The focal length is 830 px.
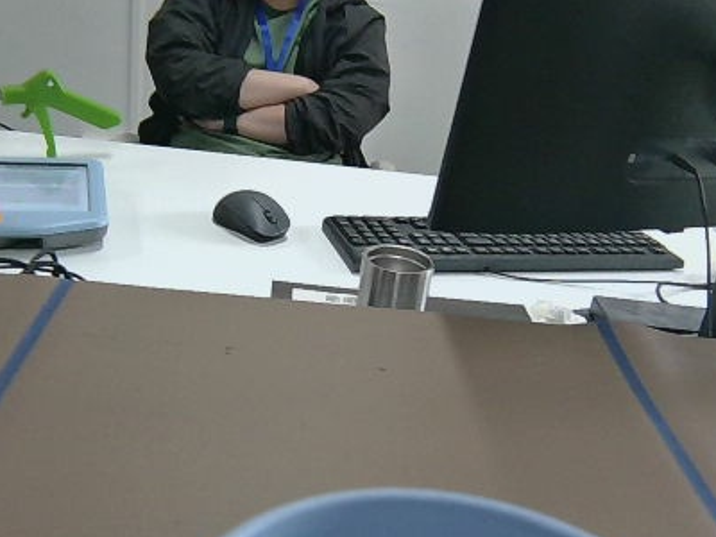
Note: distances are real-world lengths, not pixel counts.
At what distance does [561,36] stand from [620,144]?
12.2 cm

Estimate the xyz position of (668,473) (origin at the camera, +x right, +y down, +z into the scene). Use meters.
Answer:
(0.178, 0.118, 0.474)

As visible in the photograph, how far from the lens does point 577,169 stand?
0.706 metres

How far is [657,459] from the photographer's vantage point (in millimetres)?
486

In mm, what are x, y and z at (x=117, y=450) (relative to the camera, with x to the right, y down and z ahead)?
(-125, 95, 426)

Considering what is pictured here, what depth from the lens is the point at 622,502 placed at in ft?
1.460

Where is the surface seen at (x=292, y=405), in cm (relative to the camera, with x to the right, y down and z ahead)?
(-3.9, 8.1, 48.5)

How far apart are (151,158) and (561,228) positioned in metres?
0.685

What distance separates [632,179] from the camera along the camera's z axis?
0.738 m

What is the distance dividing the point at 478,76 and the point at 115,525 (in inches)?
16.44

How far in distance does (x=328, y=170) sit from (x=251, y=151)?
1.148 ft

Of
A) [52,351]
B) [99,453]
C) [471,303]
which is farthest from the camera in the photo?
[471,303]

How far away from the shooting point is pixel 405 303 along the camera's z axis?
25.57 inches

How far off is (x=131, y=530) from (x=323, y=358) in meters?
0.194

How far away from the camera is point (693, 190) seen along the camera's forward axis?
77.8 cm

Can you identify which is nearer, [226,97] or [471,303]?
[471,303]

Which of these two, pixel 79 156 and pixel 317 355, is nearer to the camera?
pixel 317 355

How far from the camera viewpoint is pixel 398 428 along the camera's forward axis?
0.479m

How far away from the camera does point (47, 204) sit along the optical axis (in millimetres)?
915

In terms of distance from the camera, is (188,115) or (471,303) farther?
(188,115)

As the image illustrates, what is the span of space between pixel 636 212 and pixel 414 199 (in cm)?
46.8

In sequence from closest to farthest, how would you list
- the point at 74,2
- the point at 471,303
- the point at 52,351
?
the point at 52,351, the point at 471,303, the point at 74,2

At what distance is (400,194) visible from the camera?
3.942 feet
